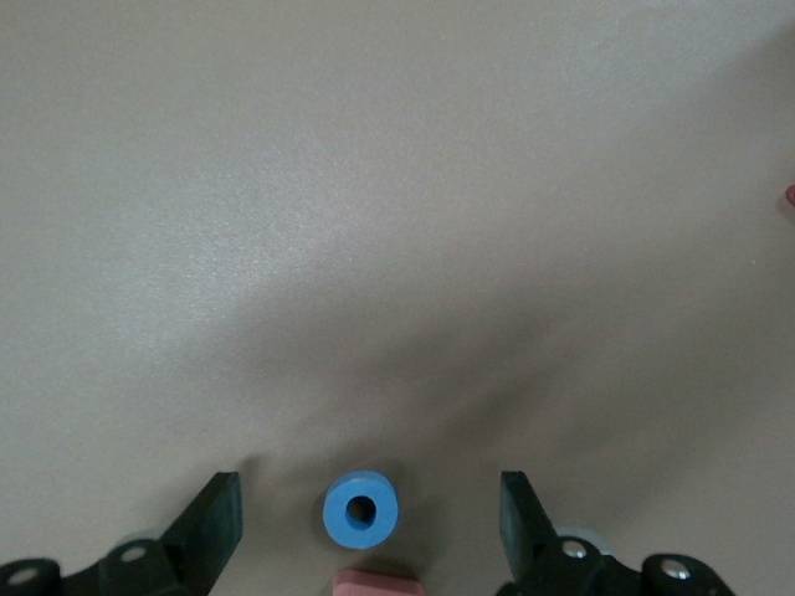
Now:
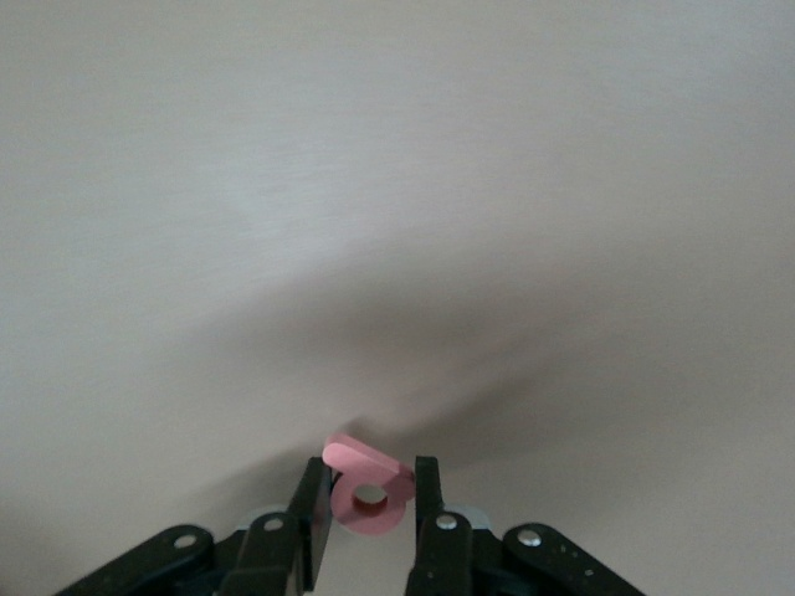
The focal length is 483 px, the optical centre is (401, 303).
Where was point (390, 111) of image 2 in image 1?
[271, 230]
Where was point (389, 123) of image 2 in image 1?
[271, 243]
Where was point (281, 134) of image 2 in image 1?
[158, 271]
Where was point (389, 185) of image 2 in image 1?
[280, 306]
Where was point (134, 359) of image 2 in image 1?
[21, 537]
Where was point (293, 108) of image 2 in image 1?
[167, 242]
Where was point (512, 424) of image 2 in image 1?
[450, 532]
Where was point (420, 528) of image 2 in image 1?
on the gripper
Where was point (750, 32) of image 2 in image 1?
[621, 104]
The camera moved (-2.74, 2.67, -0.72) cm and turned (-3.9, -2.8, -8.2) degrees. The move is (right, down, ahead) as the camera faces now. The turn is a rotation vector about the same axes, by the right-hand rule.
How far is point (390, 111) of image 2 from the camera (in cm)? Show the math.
Match in image 1: (271, 230)
Lens distortion: small
With the camera's turn undone = (271, 230) rotated by (3.9, 2.8, 8.2) degrees = (308, 181)
Disparity in x = 308 − 390 = -82 px
Pixels from centre = 308 − 401 = -93 px
Depth = (focal length × move right − pixels from centre × move ahead) ÷ disparity = (483 × (-2.74) − (-93) × (-0.72)) ÷ (-82) = (-1323.42 − 66.96) ÷ (-82) = -1390.38 ÷ (-82) = 17.0 cm
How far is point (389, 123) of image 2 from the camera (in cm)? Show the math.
Match in image 1: (271, 243)
Lens distortion: small
With the camera's turn undone = (271, 243) rotated by (3.9, 2.8, 8.2) degrees = (307, 194)
Disparity in x = 307 − 389 = -82 px
Pixels from centre = 307 − 401 = -94 px
Depth = (focal length × move right − pixels from centre × move ahead) ÷ disparity = (483 × (-2.74) − (-94) × (-0.72)) ÷ (-82) = (-1323.42 − 67.68) ÷ (-82) = -1391.1 ÷ (-82) = 17.0 cm
